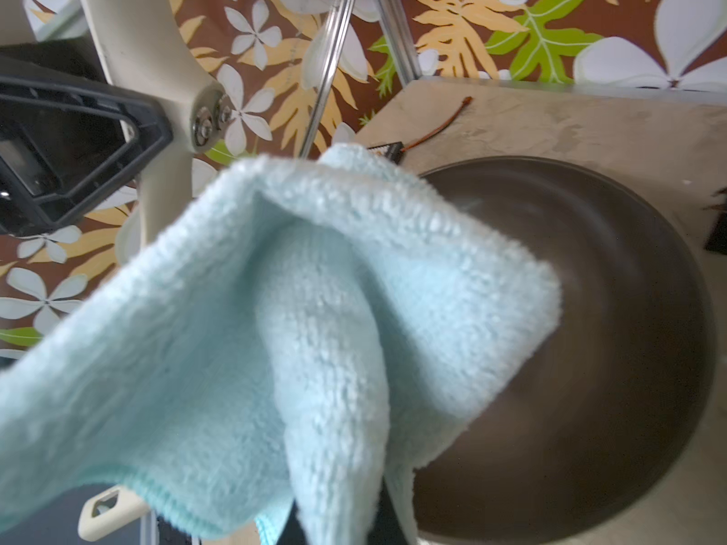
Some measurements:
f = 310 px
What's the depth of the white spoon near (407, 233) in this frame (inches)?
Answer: I don't see a white spoon.
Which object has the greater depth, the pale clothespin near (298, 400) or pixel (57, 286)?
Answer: I don't see a pale clothespin.
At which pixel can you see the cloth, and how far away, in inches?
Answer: (281, 330), 2.3 inches
